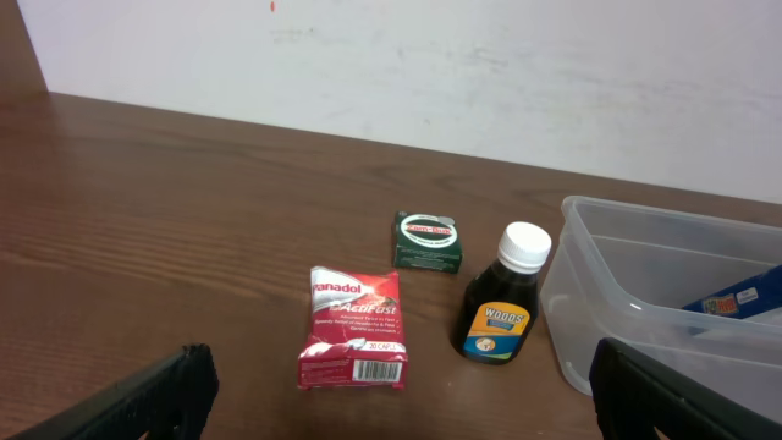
Assuming grippers parked at each side edge of the image and the closer one picks things up, will the left gripper pick up the white cap at (x=526, y=243)?
Answer: no
Would the white cap at (x=526, y=243) have a smaller row number than the bottle at (x=497, y=315) in an image array where row 0 is the top?
Answer: yes
